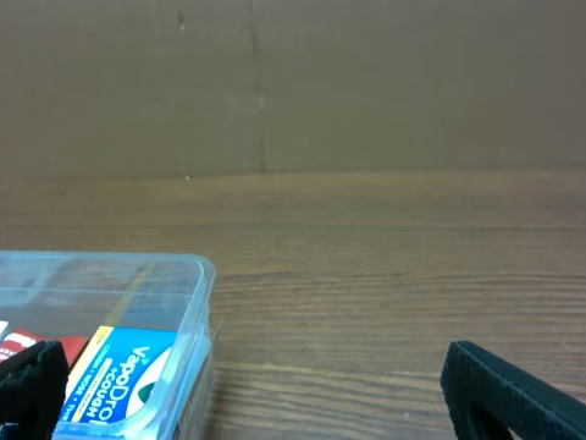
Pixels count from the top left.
Relative to the camera, the container at pixel [59, 292] sits at a depth of 315 millimetres.
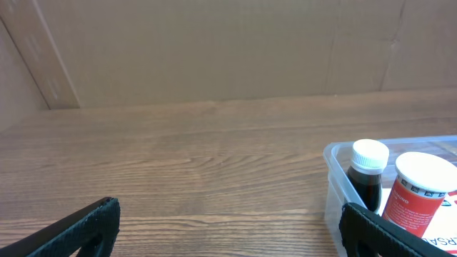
Relative to the camera, the container at pixel [437, 145] sits at a depth of 246 millimetres.
